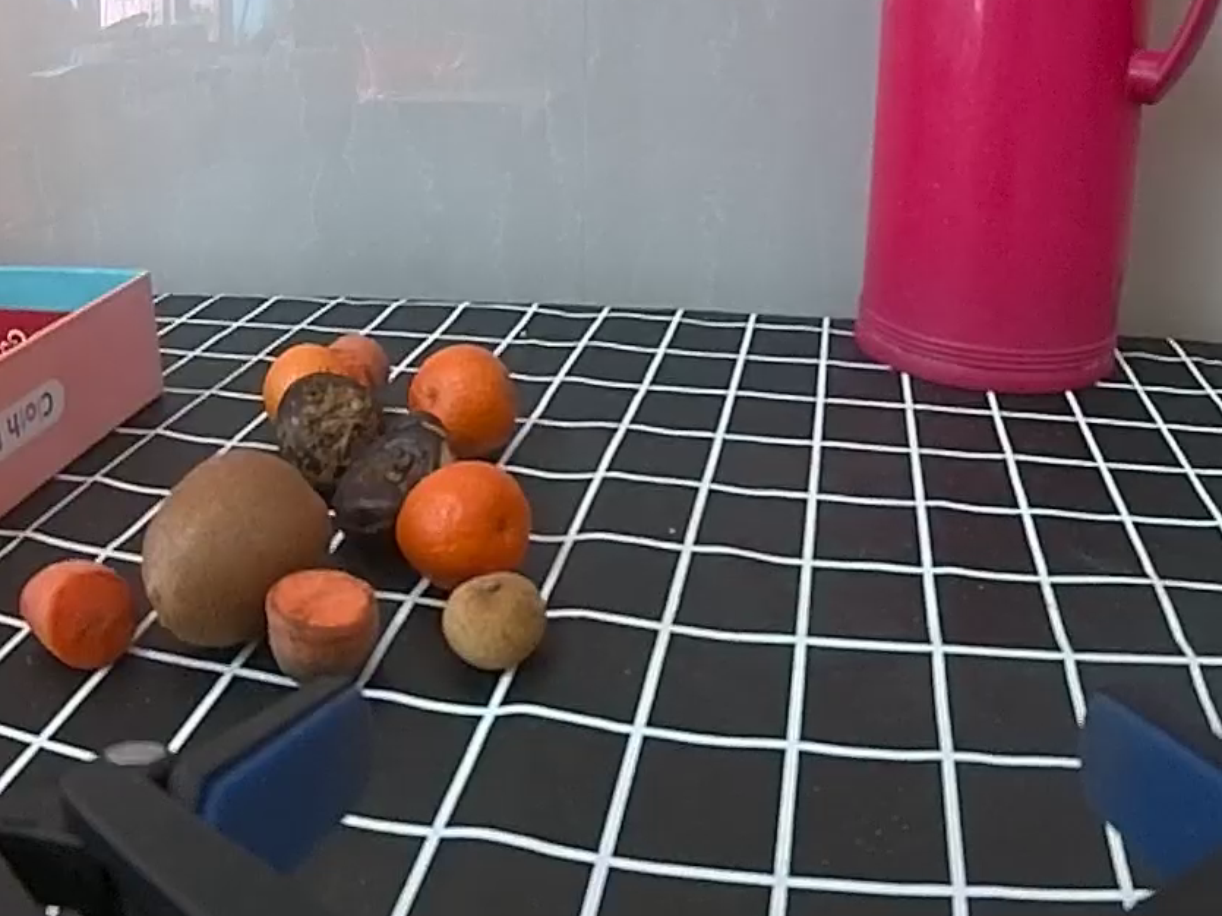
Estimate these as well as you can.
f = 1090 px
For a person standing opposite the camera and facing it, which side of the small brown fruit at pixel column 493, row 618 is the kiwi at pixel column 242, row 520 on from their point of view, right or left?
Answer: right
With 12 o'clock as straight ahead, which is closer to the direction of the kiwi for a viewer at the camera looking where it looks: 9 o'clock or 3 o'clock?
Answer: 9 o'clock
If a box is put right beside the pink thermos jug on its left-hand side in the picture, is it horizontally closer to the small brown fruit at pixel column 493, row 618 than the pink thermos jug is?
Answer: yes
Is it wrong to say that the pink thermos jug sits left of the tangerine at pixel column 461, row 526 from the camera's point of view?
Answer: yes
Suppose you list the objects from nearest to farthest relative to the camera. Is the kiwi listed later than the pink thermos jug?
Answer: no
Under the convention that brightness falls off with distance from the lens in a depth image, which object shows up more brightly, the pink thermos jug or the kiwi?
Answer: the kiwi
